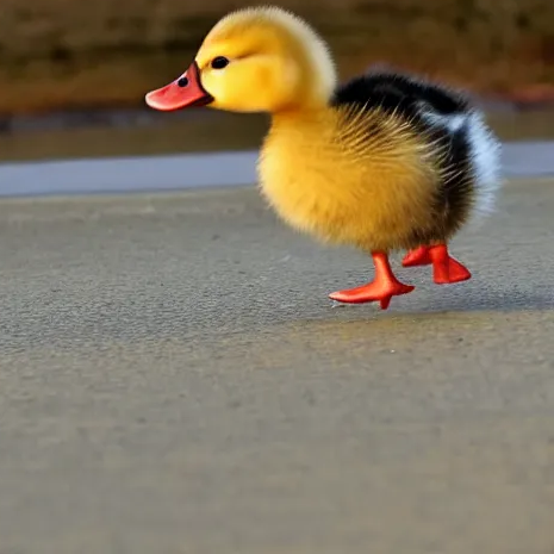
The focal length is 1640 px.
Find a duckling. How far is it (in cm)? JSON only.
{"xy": [348, 144], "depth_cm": 56.6}
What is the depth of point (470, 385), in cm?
51.4
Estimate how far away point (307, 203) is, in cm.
57.1
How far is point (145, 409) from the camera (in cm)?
50.9
